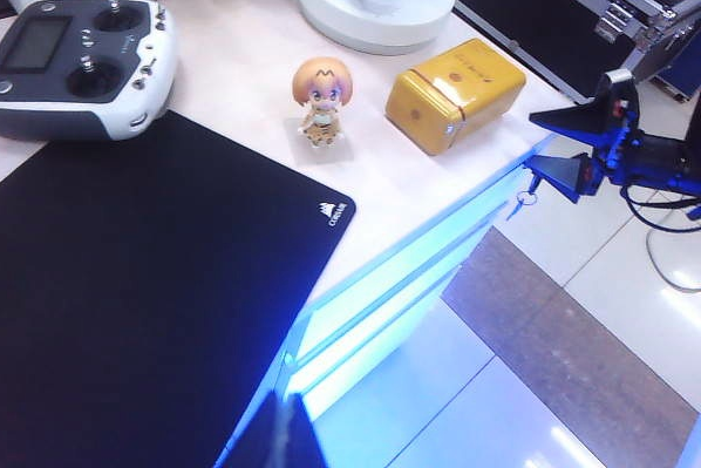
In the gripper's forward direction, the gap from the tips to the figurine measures 39 centimetres.
